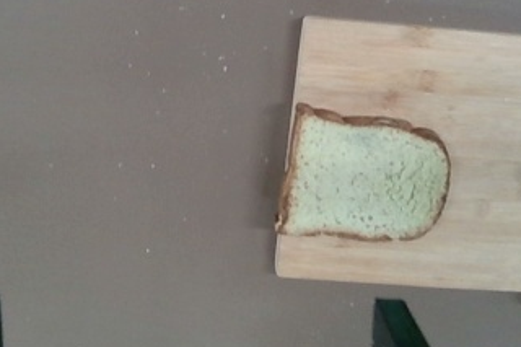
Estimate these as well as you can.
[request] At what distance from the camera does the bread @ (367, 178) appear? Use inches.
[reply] About 21.1 in.
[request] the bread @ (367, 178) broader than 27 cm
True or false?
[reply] false
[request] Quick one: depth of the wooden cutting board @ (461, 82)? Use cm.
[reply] The camera is 53.5 cm from the wooden cutting board @ (461, 82).
